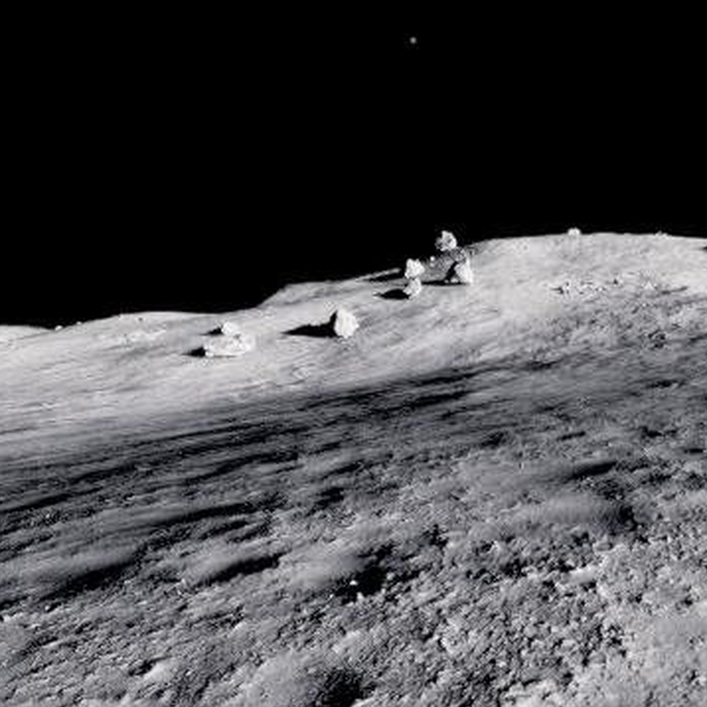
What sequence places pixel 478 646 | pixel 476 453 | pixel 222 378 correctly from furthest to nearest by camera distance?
pixel 222 378 > pixel 476 453 > pixel 478 646

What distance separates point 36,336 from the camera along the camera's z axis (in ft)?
194

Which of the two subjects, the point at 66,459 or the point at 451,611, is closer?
the point at 451,611

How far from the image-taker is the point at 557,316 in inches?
1816

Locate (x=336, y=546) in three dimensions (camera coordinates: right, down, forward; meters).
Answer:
(-0.13, 1.56, 4.96)

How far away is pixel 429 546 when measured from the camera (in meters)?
4.72

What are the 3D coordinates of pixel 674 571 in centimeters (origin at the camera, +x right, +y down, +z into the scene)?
(200, 137, 379)

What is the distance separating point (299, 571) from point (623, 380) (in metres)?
14.8

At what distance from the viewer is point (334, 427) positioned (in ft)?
45.4

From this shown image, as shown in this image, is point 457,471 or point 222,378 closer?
point 457,471

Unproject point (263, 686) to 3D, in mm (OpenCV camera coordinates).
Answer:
(-431, 1612, 2949)

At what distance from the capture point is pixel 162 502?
7.37m

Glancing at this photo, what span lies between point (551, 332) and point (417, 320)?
501 inches

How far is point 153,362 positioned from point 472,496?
4200cm

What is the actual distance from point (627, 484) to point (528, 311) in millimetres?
46013

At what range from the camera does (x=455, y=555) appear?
4.44m

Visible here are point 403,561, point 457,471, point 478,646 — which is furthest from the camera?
point 457,471

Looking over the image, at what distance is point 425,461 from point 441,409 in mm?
6916

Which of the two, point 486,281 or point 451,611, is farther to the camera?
point 486,281

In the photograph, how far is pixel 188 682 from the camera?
3.07m

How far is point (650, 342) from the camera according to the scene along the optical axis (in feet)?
106

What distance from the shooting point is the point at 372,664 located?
304 centimetres

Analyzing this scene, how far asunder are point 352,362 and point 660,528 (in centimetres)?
3746
